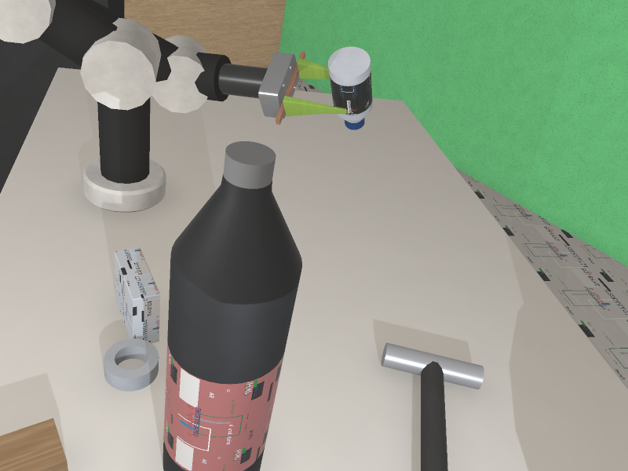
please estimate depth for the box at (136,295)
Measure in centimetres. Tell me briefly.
Roughly 56.5 cm from the viewpoint.
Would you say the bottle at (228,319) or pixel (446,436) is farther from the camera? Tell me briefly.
Pixel (446,436).
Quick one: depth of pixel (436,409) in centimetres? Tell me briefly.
57.0 cm from the camera.
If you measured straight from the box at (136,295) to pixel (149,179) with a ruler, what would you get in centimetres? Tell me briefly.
approx 28.7 cm
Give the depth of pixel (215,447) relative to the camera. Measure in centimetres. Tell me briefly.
43.0 cm or so.
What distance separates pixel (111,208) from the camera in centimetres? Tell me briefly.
Depth: 78.3 cm.
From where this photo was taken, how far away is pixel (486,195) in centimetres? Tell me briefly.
272.6 cm from the camera.
